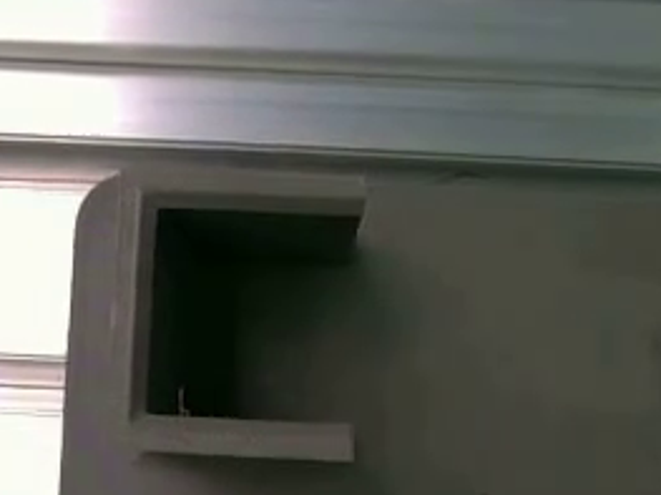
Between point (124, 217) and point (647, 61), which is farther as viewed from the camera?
point (647, 61)

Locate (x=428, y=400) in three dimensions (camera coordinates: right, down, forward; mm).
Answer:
(17, 27, 174)

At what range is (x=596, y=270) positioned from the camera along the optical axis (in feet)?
0.588

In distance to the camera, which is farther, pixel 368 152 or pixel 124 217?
pixel 368 152

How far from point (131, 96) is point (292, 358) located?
0.191ft

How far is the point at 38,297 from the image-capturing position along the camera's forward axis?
0.181 metres

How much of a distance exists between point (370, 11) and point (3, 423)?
10.2 cm

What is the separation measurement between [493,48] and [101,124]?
0.074 metres

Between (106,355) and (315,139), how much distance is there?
5.5 cm

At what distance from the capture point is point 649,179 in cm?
19.1

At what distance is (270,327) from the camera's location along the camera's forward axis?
17.5 centimetres

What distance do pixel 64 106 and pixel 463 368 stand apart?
0.289 feet

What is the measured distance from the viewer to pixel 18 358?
18.0 cm

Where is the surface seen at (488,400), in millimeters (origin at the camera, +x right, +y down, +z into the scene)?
(28, 27, 174)

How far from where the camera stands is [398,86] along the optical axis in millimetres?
192

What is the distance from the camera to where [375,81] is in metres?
0.192

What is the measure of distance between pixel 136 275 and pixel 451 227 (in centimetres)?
6.6

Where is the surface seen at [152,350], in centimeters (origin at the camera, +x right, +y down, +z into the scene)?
(-2.5, 1.4, 13.7)

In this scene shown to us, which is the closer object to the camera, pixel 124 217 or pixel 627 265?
pixel 124 217

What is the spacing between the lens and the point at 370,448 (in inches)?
6.76

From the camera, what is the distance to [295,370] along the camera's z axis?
0.174m
